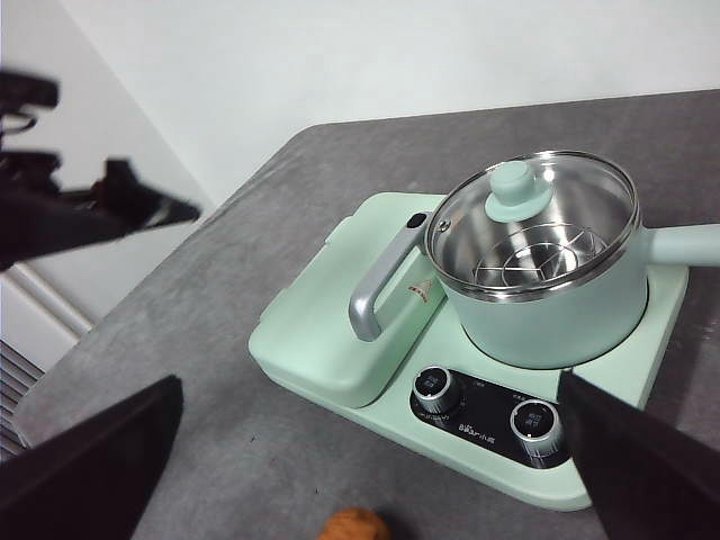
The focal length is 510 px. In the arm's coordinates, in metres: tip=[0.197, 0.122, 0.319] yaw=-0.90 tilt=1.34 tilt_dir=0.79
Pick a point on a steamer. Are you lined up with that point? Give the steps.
Steamer: at (551, 293)
Going straight down, the gripper lands: below the picture
Error right in the picture: about 0.059 m
Error up in the picture: about 0.182 m
Picture right, in the arm's axes = (cos(yaw), sin(yaw)) = (cos(-0.90), sin(-0.90)) = (0.622, -0.783)
Picture up, in the arm's axes = (-sin(yaw), cos(yaw)) = (0.783, 0.622)
Move = error right * picture right + error up * picture up = 0.059 * (0.622, -0.783) + 0.182 * (0.783, 0.622) = (0.179, 0.067) m
Goal = tip + move = (0.197, 0.122) + (0.179, 0.067) = (0.376, 0.189) m
Length of the move = sqrt(0.179^2 + 0.067^2) = 0.191 m
Lined up (within 0.02 m)? 0.191 >= 0.02, so no
